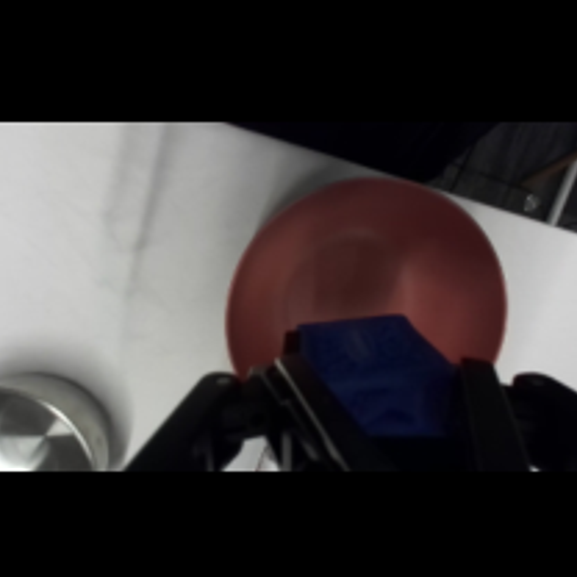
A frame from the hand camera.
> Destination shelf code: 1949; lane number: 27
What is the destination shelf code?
1949
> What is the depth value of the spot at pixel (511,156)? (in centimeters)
132.5
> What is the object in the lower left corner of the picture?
A shiny metal container
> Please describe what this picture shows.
A dark gripper holds a blue block over a reddish bowl on a white surface, with a shiny metal container at the lower left.
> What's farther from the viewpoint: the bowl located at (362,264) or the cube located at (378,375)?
bowl
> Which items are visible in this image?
Blue block, reddish bowl, metal container, black gripper, white surface
